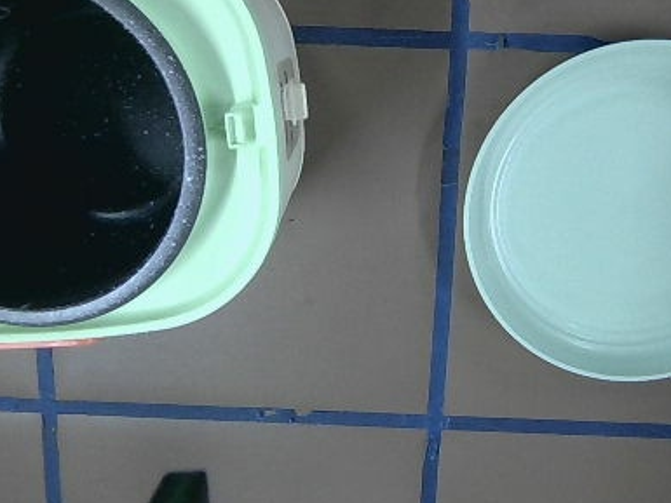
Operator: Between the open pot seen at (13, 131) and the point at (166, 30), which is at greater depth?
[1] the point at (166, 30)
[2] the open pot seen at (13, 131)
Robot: 2
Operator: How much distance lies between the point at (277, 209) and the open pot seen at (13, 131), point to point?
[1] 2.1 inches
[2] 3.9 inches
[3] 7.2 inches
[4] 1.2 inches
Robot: 3
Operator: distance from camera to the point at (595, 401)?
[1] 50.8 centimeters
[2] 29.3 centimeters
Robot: 1
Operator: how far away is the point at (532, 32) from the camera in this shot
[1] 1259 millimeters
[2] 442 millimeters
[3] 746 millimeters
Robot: 2
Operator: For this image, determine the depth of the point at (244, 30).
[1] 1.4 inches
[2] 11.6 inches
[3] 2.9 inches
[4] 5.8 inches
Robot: 2
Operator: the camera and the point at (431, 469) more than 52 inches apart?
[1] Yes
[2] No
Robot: 2
